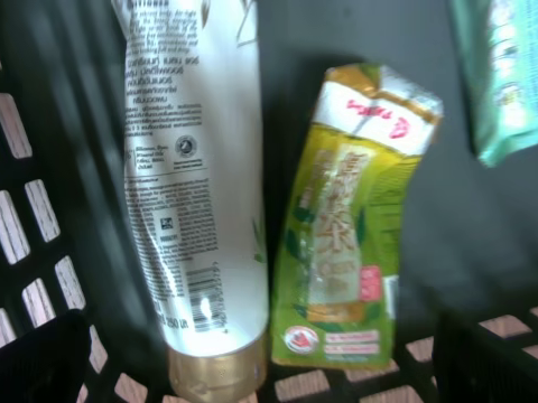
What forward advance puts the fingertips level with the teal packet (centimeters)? 11 cm.
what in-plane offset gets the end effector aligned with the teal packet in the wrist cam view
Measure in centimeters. 13 cm to the right, 7 cm up.
